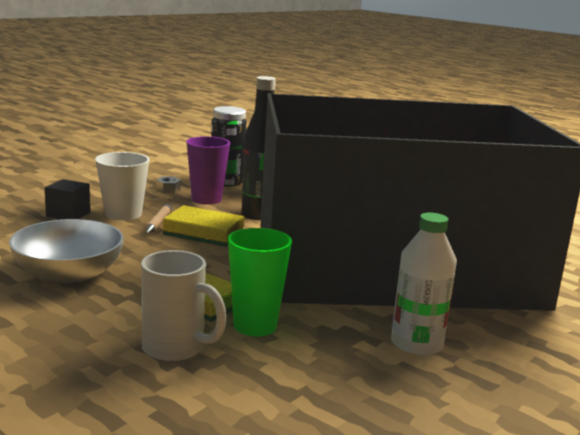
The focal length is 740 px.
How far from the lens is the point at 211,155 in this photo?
1.24 metres

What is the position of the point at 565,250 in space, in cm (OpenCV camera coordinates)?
(35.1, 4.2, 94.5)

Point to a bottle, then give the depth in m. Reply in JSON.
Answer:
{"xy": [425, 288], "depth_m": 0.815}

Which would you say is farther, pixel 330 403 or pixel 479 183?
pixel 479 183

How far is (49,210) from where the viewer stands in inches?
45.98

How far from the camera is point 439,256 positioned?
0.81 meters

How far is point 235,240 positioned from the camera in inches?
33.80

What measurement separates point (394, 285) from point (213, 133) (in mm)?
552

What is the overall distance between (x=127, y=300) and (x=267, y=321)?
0.627 ft

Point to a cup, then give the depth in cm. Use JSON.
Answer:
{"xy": [257, 278], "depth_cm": 82.3}

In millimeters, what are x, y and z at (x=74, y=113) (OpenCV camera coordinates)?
(-553, -267, 1881)

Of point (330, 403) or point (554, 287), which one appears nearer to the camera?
point (330, 403)

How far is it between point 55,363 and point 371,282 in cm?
39.6

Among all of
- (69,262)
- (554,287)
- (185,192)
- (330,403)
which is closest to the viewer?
(330,403)

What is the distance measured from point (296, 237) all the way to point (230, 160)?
1.583 feet

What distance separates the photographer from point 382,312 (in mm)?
935

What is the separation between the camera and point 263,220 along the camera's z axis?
3.561 ft

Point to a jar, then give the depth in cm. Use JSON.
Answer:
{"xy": [233, 132], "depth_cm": 134.5}

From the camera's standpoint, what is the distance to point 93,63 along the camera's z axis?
8.725ft

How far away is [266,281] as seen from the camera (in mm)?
826

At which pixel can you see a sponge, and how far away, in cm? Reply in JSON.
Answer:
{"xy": [202, 225], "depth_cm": 110.9}
